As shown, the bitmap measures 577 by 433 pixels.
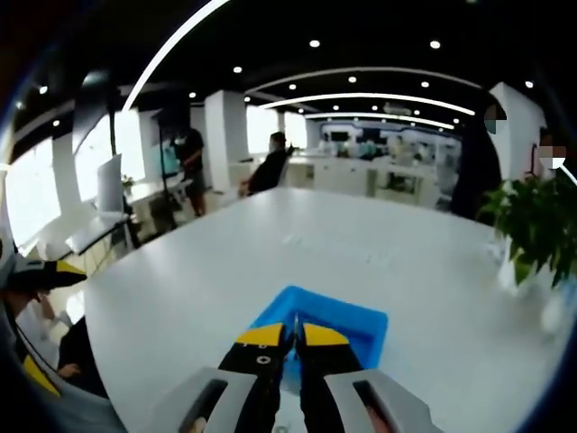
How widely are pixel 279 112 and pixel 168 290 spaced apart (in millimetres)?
5673

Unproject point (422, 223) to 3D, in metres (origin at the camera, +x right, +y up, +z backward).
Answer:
(0.523, 0.030, -0.631)

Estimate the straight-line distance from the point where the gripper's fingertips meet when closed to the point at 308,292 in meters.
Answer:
0.169

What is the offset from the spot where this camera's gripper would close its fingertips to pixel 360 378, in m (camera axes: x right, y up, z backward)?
(0.020, 0.010, 0.076)

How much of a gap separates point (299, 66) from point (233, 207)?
10.795 ft

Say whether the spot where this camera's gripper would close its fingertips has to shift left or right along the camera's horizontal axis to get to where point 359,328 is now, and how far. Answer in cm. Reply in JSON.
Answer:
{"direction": "right", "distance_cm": 10.4}

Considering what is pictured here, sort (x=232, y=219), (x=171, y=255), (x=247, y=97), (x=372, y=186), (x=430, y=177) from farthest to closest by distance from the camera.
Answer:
(x=247, y=97) → (x=372, y=186) → (x=430, y=177) → (x=232, y=219) → (x=171, y=255)

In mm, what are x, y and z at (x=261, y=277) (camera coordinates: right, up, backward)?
(-64, -103, -412)

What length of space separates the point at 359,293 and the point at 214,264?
35.1 centimetres

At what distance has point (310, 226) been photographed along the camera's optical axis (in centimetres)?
63.7

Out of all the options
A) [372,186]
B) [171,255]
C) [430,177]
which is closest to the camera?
[171,255]

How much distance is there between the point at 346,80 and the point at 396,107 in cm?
171.6

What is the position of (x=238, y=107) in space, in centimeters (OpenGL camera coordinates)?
(-109.1, 257.1, -329.8)

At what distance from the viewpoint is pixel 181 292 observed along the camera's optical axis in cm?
35.9

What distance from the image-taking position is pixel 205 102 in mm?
3086

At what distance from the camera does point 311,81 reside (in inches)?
128.28

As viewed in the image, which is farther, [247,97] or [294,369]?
[247,97]

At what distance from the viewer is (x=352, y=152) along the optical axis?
4.600m

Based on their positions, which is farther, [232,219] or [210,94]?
[210,94]

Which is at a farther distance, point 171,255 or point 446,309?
point 171,255

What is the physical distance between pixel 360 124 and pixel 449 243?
17.426ft

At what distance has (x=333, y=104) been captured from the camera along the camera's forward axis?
4600 millimetres

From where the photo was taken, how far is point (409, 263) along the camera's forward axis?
41.6cm

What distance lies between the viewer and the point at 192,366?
0.207 meters

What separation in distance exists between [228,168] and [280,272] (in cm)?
368.0

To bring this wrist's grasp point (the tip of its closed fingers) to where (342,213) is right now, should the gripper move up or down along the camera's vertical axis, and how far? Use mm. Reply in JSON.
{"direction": "up", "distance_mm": 132}

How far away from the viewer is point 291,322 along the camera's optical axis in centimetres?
29.2
